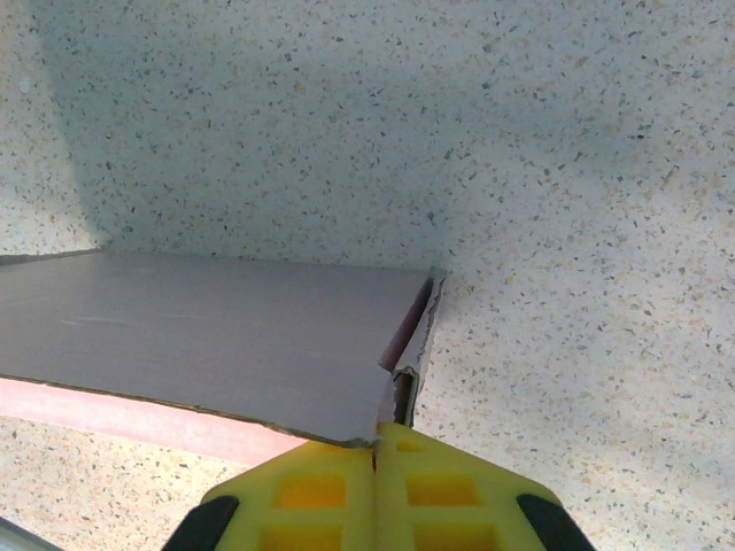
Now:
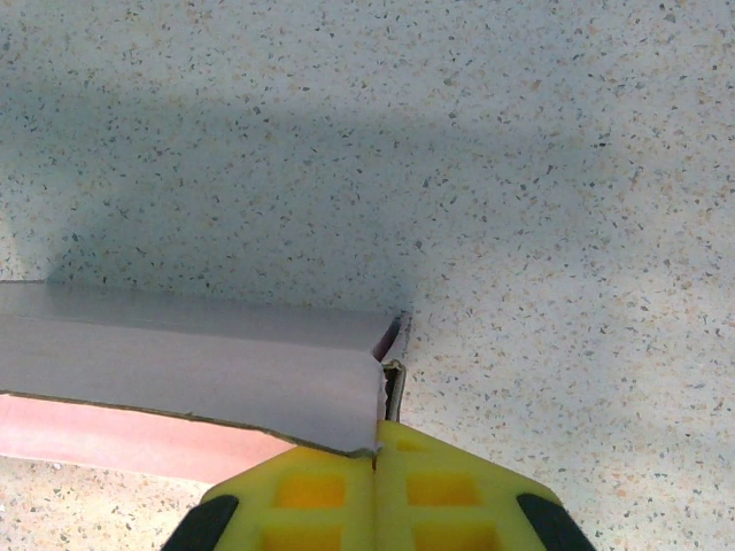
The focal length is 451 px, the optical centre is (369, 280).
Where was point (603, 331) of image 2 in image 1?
[600, 328]
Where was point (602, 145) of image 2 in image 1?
[640, 137]
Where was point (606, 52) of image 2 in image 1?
[668, 32]
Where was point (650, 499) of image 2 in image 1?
[613, 490]
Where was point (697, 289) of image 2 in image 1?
[707, 302]
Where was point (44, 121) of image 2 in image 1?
[84, 45]
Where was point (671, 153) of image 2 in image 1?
[714, 155]
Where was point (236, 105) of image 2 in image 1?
[268, 49]
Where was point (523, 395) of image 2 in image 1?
[509, 376]
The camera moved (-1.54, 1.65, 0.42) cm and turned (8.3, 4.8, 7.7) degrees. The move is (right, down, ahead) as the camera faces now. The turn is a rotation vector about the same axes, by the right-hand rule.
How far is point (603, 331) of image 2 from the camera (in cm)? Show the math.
In image 1: (600, 328)
Lens distortion: small
With the camera's turn undone = (600, 328) rotated by (-8.3, -4.8, -7.7) degrees = (567, 363)
Shift in x = 567 − 603 = -36 px
Pixels from centre = 567 − 369 = 198 px
Depth = (focal length × move right − pixels from centre × move ahead) ÷ shift = (451 × (-1.54) − 198 × 0.42) ÷ (-36) = (-694.54 − 83.16) ÷ (-36) = -777.7 ÷ (-36) = 21.6 cm
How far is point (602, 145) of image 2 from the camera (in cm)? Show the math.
In image 1: (640, 137)
Lens distortion: small
With the camera's turn undone = (640, 137) rotated by (-8.3, -4.8, -7.7) degrees = (567, 181)
Shift in y = 181 − 145 = 36 px
Pixels from centre = 181 − 280 = -99 px
Depth = (focal length × move down − pixels from centre × move ahead) ÷ shift = (451 × 1.65 − (-99) × 0.42) ÷ 36 = (744.15 − (-41.58)) ÷ 36 = 785.73 ÷ 36 = 21.8 cm
